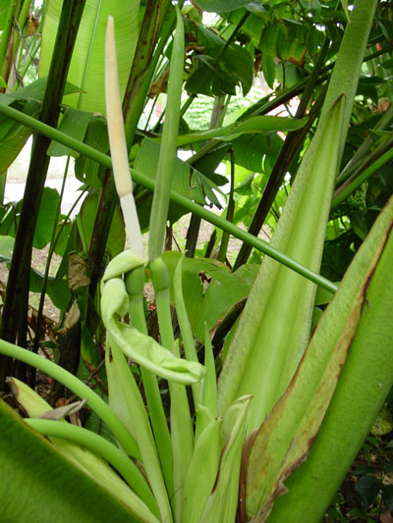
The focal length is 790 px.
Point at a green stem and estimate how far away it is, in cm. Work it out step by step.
Location: (168, 146)
Edge pixels: (154, 258), (178, 9)
Size in the image = √((178 - 154)² + (258 - 9)²) = 250 px
Real size ≈ 28.8 cm
Depth = focal length × real size / size in the image = 790 × 28.8 / 250 = 91.0 cm
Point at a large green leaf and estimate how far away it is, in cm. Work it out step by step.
Location: (245, 129)
Edge pixels: (178, 139), (305, 119)
Size in the image = √((305 - 178)² + (139 - 119)²) = 129 px
Real size ≈ 22.1 cm
Depth = focal length × real size / size in the image = 790 × 22.1 / 129 = 135.3 cm
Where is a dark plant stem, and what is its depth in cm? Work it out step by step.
Location: (284, 158)
Edge pixels: (235, 270), (329, 42)
Size in the image = √((329 - 235)² + (270 - 42)²) = 247 px
Real size ≈ 56.4 cm
Depth = focal length × real size / size in the image = 790 × 56.4 / 247 = 180.4 cm
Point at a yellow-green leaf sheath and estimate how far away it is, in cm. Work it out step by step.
Location: (283, 288)
Edge pixels: (248, 433), (342, 97)
Size in the image = √((342 - 248)² + (433 - 97)²) = 349 px
Real size ≈ 48.5 cm
Depth = focal length × real size / size in the image = 790 × 48.5 / 349 = 109.8 cm
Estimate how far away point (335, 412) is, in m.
0.939
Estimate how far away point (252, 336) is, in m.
1.095
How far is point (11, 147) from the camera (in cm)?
145.9
